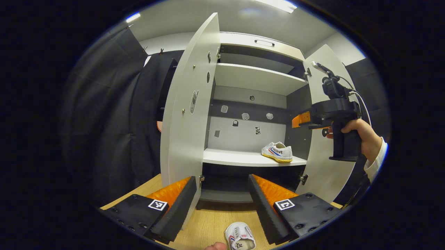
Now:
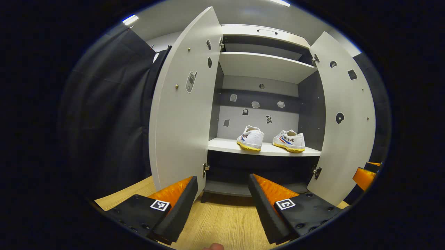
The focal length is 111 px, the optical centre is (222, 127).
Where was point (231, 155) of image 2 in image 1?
[222, 166]
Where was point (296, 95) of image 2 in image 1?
[284, 106]
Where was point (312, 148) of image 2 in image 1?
[298, 157]
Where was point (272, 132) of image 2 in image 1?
[261, 142]
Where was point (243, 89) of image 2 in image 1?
[234, 100]
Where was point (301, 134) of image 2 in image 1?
[289, 147]
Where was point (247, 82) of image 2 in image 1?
[237, 93]
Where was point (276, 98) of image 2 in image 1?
[266, 109]
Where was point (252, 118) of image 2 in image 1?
[242, 129]
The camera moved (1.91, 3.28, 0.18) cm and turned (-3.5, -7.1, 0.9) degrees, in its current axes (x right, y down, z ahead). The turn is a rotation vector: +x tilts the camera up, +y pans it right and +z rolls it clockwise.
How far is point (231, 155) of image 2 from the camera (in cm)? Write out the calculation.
In image 1: (222, 166)
Lens distortion: too large to triangulate
Depth ≈ 64.6 cm
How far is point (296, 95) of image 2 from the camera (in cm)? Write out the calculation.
In image 1: (284, 106)
Lens distortion: too large to triangulate
Depth ≈ 57.3 cm
